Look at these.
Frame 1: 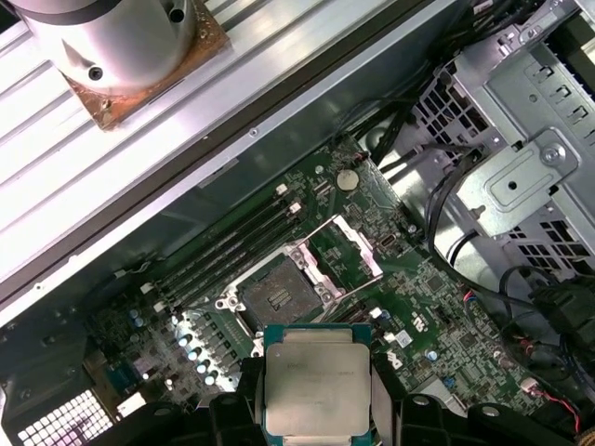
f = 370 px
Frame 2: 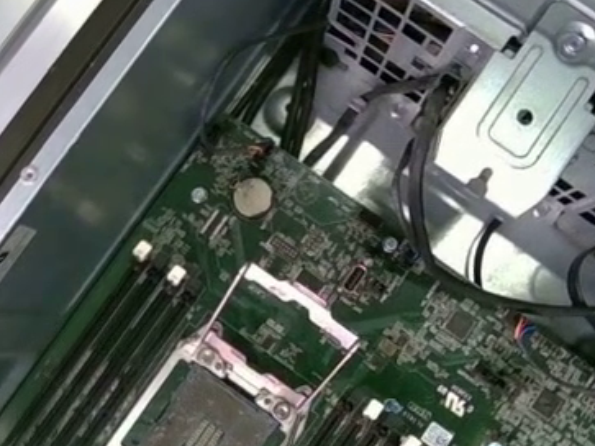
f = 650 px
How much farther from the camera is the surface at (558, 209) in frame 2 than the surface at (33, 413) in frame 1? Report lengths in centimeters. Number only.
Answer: 12.0
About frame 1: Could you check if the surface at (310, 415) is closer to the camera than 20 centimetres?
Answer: yep
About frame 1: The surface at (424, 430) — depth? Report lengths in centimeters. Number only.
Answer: 9.5
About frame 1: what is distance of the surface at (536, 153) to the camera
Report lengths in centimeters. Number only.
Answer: 25.8
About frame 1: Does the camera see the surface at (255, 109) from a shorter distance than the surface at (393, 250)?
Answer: yep
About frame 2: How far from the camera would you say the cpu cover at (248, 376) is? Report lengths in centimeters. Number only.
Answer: 31.2
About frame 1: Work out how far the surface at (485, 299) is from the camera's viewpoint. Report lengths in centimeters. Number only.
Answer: 34.5
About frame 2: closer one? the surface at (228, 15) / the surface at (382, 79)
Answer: surface at (228, 15)
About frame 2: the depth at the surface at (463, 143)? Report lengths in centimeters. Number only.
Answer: 26.2
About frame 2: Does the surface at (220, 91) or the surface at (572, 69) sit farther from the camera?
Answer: surface at (220, 91)
